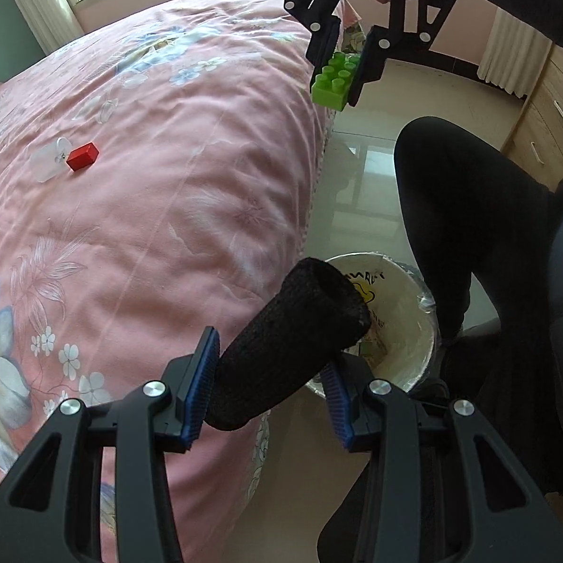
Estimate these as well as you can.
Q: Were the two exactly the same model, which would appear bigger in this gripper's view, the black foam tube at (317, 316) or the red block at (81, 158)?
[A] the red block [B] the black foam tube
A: [B]
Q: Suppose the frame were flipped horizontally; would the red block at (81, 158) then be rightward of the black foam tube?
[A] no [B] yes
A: [B]
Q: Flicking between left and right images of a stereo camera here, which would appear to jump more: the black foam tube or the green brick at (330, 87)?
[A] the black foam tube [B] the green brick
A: [A]
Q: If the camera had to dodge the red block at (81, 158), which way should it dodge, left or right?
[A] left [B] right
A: [B]
